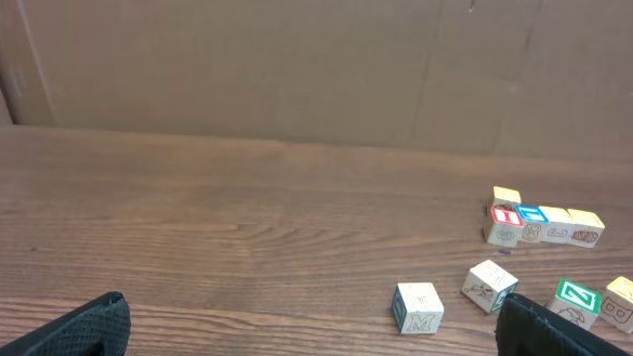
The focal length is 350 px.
> With columns numbered from the right edge, is the column shift that would bring the whitish block near <417, 304> to the centre positive or negative?
positive
> Coming at the teal-sided cube near <575, 304> from the same side as the whitish block near <417, 304>: is that the right or left in the camera image?
left
> To turn away from the teal-sided cube near <575, 304>, should the wrist camera pan left or right?
left
